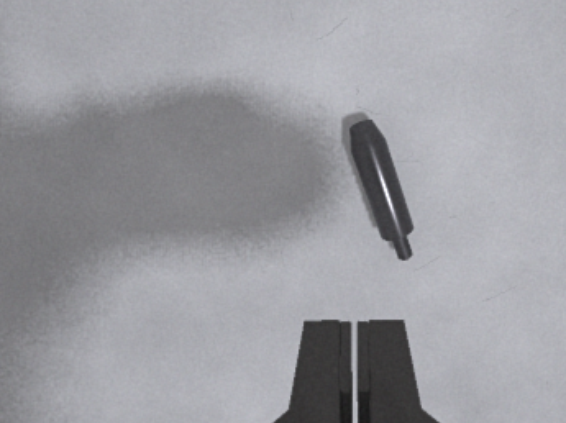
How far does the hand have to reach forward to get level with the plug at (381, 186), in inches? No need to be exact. 3 in
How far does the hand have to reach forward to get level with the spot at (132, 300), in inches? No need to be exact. 3 in
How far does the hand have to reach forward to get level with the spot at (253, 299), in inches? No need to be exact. 3 in
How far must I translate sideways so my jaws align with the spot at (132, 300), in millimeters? 82 mm to the left
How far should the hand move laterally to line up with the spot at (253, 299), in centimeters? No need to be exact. 4 cm to the left
